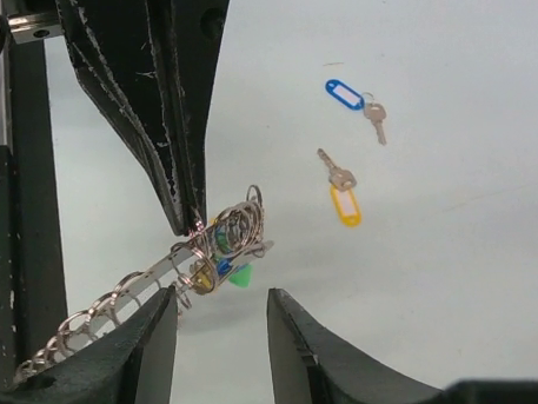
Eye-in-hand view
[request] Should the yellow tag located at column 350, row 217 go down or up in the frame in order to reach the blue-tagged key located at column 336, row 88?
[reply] up
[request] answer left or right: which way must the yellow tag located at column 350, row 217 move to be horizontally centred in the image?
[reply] left
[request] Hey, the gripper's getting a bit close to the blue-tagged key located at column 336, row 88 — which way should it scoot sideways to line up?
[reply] right
